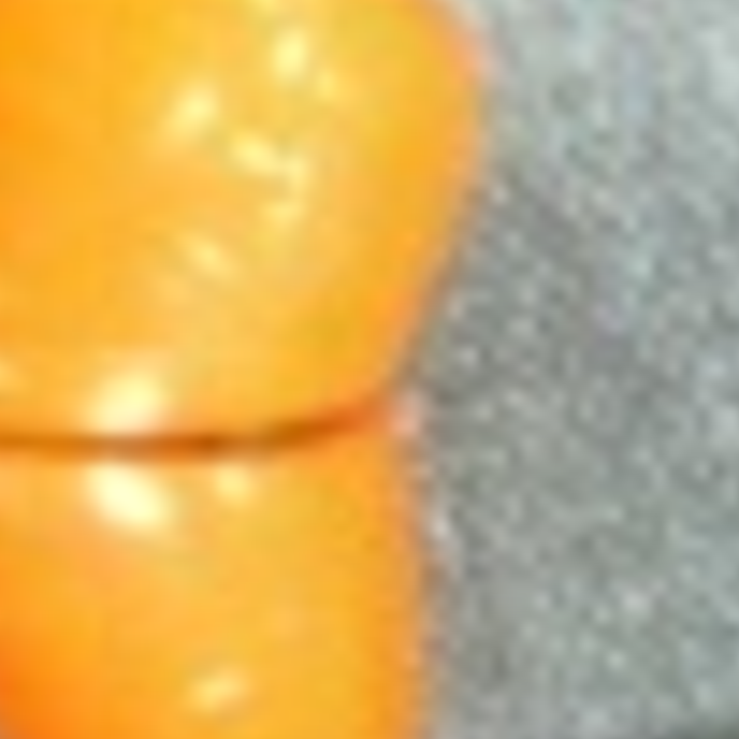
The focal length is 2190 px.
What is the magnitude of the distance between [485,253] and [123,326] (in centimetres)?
3.8

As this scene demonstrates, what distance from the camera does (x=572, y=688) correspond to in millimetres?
155

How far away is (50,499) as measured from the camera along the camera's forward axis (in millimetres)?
120

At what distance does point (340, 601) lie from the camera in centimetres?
12.9

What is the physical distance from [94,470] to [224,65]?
0.02 meters

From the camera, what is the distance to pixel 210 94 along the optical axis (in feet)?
0.39

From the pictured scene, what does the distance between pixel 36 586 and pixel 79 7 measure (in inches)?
1.23

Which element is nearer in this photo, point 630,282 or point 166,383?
point 166,383

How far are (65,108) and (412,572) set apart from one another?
3.7 cm

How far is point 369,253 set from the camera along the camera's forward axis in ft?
0.41

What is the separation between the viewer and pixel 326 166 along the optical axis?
4.75 inches

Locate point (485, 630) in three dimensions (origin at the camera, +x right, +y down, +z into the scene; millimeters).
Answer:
(8, 19, 155)

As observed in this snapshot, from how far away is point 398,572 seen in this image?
0.13m

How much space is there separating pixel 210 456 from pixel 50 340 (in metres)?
0.01

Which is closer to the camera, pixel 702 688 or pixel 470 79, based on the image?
pixel 470 79

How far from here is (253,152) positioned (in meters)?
0.12

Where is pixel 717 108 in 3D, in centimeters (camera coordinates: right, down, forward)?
(2.3, -1.7, 14.8)

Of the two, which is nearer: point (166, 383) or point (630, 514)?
point (166, 383)

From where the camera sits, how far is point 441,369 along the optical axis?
0.15m

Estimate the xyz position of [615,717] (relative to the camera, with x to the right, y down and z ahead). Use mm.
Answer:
(18, 25, 156)
